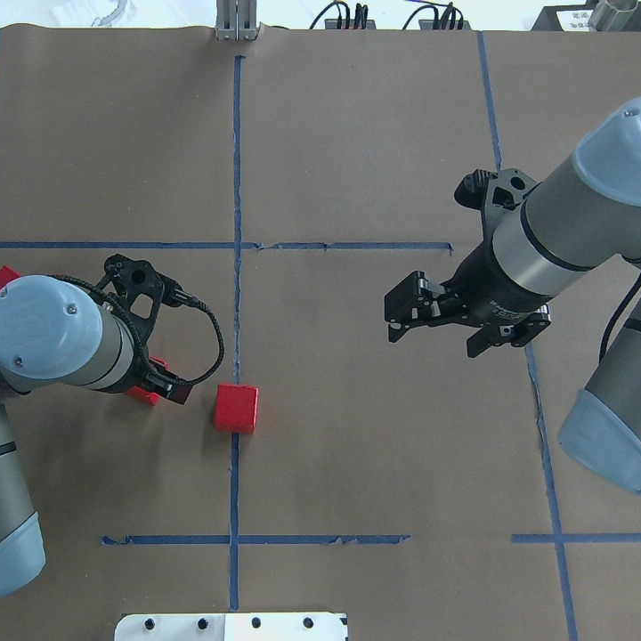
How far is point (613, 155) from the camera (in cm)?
39.6
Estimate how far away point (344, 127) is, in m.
0.974
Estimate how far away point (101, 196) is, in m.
0.928
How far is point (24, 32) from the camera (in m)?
1.023
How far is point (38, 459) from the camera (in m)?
0.789
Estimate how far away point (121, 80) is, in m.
1.000
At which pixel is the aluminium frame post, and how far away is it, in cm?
(234, 20), 99.3 cm
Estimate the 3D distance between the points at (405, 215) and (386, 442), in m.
0.339
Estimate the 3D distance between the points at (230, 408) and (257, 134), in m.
0.448
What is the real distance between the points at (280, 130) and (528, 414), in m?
0.549
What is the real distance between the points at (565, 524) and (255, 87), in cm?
76.4
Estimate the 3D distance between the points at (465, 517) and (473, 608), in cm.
10.2
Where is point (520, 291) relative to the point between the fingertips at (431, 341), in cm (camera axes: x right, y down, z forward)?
3.2, -4.7, -14.9
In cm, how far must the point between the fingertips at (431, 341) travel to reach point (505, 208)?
17.8
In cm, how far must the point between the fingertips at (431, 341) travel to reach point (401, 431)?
17.9
